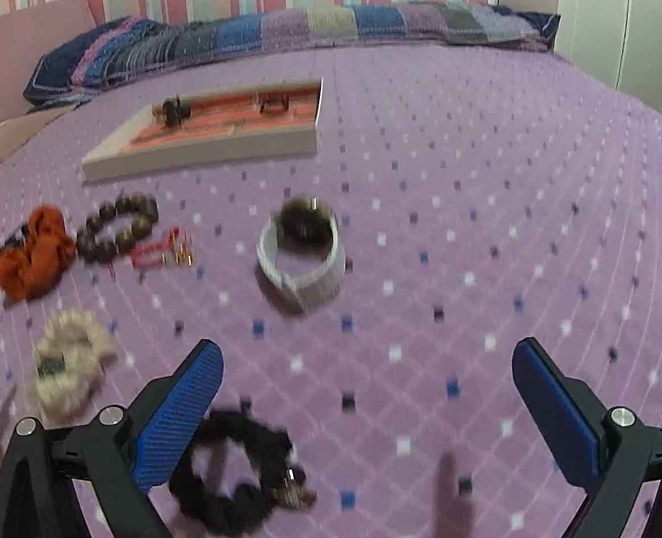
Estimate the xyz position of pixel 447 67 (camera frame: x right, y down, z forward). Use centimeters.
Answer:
(27.4, -48.5, 71.7)

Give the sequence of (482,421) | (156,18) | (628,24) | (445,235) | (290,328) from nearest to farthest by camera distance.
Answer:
1. (482,421)
2. (290,328)
3. (445,235)
4. (628,24)
5. (156,18)

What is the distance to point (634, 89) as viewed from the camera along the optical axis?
1.023m

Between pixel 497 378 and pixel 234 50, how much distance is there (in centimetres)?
122.2

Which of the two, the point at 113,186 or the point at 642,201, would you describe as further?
the point at 113,186

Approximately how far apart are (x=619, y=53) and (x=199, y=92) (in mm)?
1660

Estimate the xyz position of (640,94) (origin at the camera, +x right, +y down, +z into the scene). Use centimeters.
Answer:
(145.8, -81.0, 103.0)

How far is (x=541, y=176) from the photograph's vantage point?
31.4cm

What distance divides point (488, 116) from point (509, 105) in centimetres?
9.0

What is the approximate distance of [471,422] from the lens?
151mm

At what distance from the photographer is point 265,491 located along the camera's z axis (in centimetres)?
12.7

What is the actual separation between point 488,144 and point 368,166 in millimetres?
161

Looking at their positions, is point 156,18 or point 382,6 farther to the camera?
point 156,18

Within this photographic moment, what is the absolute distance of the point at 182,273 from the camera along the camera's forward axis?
0.245 m

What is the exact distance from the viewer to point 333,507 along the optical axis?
5.29 inches

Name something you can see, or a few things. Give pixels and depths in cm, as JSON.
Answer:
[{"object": "black scrunchie", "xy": [236, 474], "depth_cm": 14.5}]

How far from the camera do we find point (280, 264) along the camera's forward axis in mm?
247

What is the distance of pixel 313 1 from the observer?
138.6 cm
